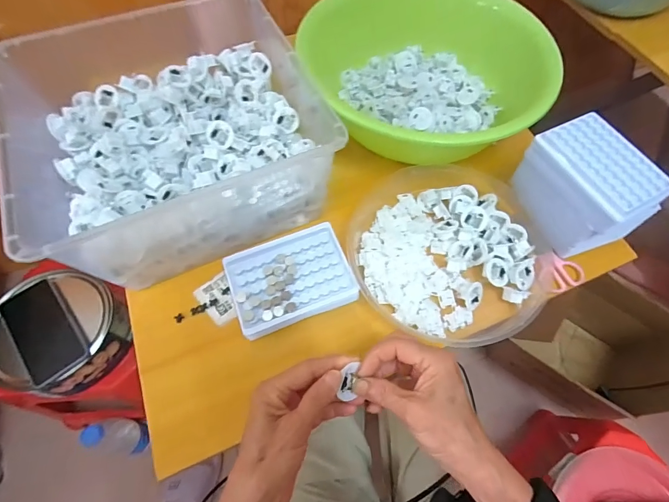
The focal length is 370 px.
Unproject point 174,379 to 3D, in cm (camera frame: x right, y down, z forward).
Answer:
(-16.3, 13.3, 40.2)

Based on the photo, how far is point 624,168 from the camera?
379 mm

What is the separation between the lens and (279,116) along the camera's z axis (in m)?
0.473

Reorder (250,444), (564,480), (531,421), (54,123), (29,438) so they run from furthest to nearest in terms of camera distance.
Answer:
(29,438) → (531,421) → (564,480) → (54,123) → (250,444)

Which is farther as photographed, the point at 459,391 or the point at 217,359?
the point at 217,359

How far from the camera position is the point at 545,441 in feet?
2.560

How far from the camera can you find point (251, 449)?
0.269 metres

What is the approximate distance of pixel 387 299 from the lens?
42.4cm

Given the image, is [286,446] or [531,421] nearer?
[286,446]

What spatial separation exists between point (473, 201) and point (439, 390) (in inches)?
10.93

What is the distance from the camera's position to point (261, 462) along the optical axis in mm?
261

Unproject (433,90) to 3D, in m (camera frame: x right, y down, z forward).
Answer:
(0.150, -0.240, 0.550)

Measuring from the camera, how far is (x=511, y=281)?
0.422 metres

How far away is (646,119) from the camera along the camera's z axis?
101.4cm

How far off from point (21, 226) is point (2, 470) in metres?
0.806

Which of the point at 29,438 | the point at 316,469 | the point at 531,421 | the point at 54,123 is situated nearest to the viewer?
the point at 316,469

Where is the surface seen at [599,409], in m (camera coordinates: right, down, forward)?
(0.591, 0.353, 0.785)

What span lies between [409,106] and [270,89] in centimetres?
19.5

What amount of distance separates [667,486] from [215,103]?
86.6 cm

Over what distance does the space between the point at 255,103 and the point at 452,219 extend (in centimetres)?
29.5

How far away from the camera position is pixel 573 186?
384 mm

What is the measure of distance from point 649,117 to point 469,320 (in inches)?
41.85

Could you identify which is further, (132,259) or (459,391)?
(132,259)
